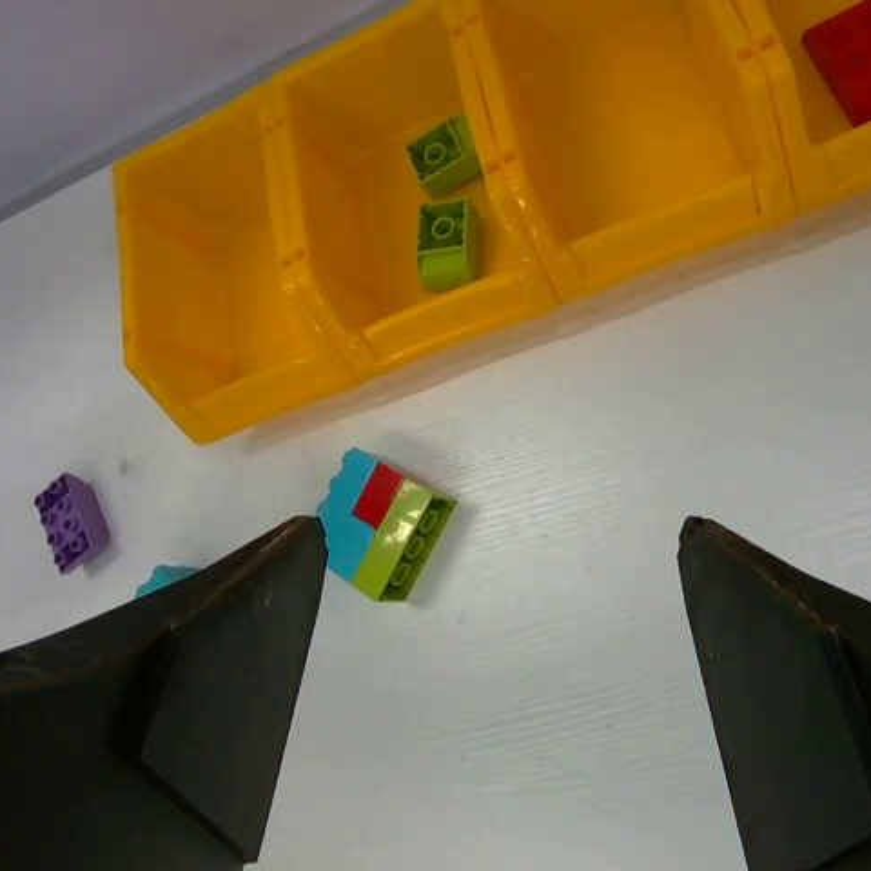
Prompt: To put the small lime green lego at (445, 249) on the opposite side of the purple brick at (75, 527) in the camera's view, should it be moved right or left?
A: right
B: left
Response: B

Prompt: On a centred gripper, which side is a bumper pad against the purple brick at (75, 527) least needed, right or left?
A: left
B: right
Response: B

